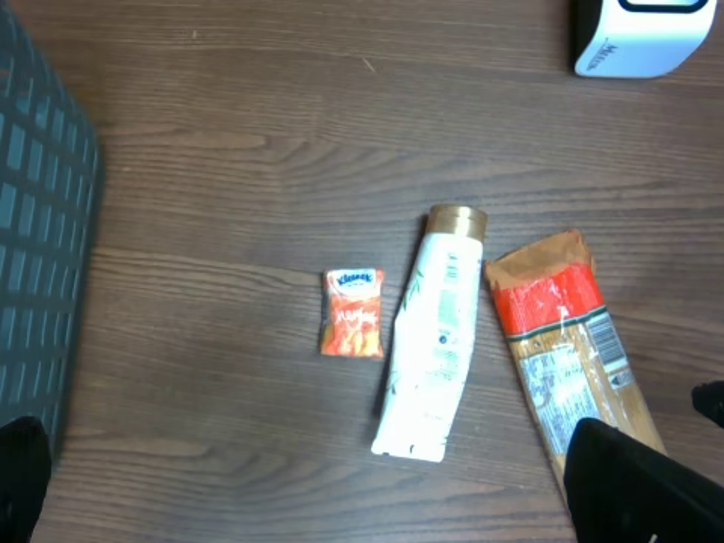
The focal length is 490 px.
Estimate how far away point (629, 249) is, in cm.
43.2
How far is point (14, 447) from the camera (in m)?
0.08
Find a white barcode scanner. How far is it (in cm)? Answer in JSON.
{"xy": [638, 36], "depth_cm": 40.0}
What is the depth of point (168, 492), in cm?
42.4
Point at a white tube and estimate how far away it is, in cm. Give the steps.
Position in the image: (435, 332)
Edges: (411, 458), (457, 206)
Size in the image = sqrt((457 - 411)^2 + (458 - 206)^2) = 256 px
Real size: about 20.9 cm
Distance from the camera = focal length * real size / size in the image = 490 * 20.9 / 256 = 40.0 cm
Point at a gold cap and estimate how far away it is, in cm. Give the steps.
Position in the image: (454, 219)
Edges: (429, 216), (486, 226)
Size in the image = sqrt((486 - 429)^2 + (226 - 216)^2) = 58 px
Real size: about 4.7 cm
Distance from the camera = focal length * real size / size in the image = 490 * 4.7 / 58 = 39.7 cm
